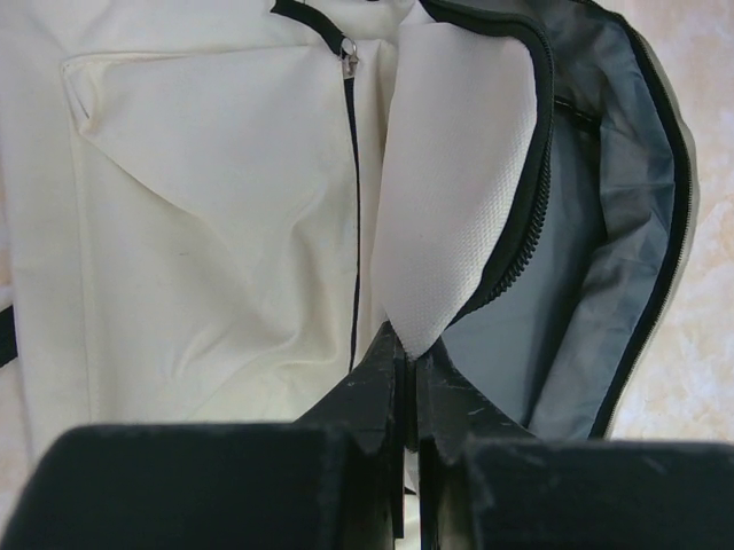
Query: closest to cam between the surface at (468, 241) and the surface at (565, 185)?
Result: surface at (468, 241)
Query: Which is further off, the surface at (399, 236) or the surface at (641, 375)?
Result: surface at (641, 375)
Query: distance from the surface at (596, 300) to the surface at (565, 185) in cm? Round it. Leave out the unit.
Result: 8
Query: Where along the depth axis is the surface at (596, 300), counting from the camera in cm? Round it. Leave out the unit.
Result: 31
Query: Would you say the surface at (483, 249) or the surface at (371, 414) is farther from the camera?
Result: surface at (483, 249)
